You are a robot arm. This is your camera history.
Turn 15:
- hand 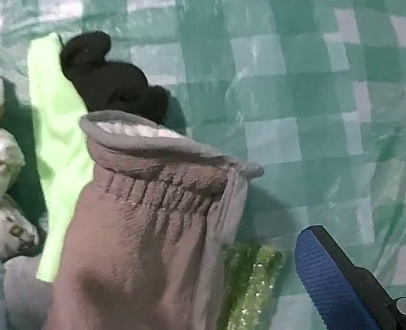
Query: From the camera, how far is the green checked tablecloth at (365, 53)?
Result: Around 24.1 centimetres.
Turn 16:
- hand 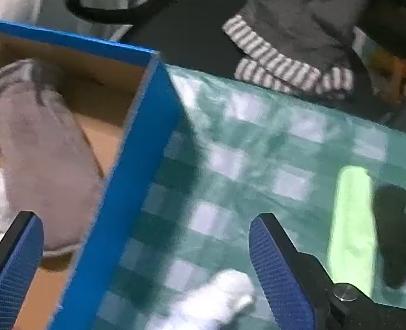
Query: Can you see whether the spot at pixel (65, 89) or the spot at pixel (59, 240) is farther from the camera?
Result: The spot at pixel (65, 89) is further away.
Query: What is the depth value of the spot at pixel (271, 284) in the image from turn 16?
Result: I'd say 10.5 centimetres.
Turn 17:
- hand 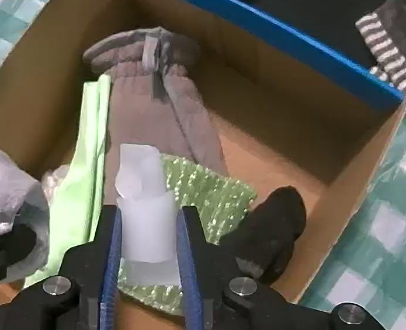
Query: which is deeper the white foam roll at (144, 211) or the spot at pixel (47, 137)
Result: It's the spot at pixel (47, 137).
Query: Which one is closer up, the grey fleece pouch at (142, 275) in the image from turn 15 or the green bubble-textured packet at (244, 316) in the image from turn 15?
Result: Going with the grey fleece pouch.
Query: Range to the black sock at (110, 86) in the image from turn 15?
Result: The depth is 19.6 centimetres.
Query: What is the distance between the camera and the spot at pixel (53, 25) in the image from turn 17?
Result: Approximately 22.7 centimetres.
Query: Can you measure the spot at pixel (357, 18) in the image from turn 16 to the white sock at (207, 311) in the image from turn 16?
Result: My estimate is 47.4 centimetres.
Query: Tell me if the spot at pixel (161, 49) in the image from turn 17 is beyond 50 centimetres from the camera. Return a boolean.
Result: False
